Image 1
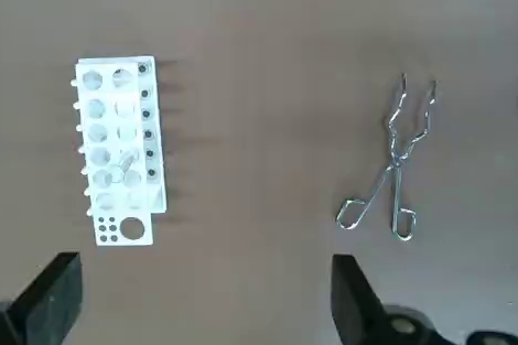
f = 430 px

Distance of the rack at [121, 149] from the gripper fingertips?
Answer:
Around 361 mm.
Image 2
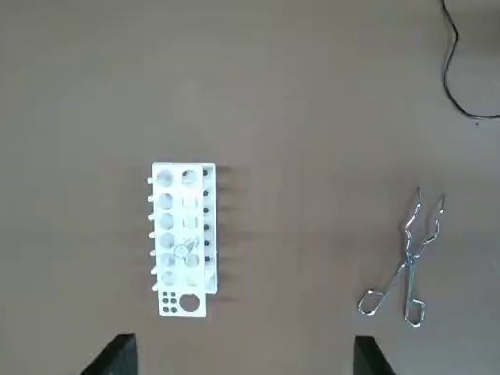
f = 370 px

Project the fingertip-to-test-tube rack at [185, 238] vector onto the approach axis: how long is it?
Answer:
Around 370 mm.
